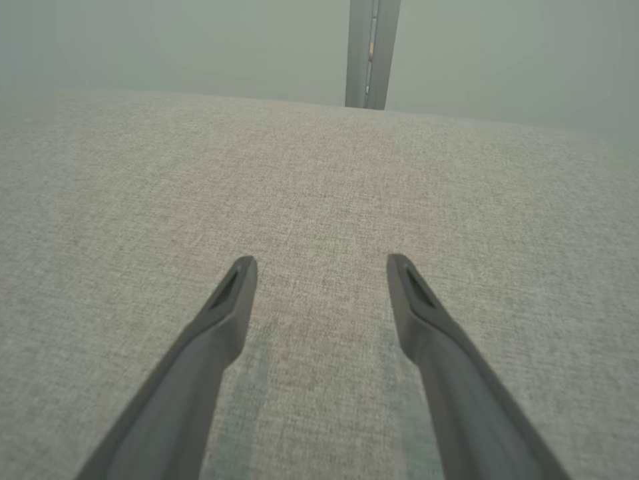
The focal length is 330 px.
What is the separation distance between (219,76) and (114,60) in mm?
226

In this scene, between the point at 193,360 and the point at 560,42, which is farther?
the point at 560,42

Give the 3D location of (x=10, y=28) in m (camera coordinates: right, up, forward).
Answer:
(-0.642, 0.441, 0.623)

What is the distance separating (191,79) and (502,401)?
0.721 m

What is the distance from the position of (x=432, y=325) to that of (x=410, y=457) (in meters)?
0.049

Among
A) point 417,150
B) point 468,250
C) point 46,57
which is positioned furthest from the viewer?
point 46,57

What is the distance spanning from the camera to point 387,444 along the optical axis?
3.99 inches

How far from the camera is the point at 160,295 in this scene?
0.449 ft

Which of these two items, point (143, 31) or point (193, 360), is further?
point (143, 31)

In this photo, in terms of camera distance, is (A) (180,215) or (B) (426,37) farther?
(B) (426,37)

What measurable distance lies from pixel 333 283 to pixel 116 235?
0.113 meters

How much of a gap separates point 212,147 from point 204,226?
87mm

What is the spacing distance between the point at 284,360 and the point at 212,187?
0.118m

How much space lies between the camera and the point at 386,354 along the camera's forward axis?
0.398 feet

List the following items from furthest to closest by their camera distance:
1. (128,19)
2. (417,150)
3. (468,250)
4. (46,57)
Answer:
(46,57) → (128,19) → (417,150) → (468,250)

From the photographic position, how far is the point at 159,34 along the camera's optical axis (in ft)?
1.914

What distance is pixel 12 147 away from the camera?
0.759 feet

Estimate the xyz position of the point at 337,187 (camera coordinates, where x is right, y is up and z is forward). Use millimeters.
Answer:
(10, 31, 196)

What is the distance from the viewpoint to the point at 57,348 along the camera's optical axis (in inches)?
4.68

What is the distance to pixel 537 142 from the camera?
265mm

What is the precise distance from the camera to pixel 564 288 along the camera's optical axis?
0.146 meters

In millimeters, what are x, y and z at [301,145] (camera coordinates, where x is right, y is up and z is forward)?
(-13, 69, 237)

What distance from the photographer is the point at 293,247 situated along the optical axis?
0.159m
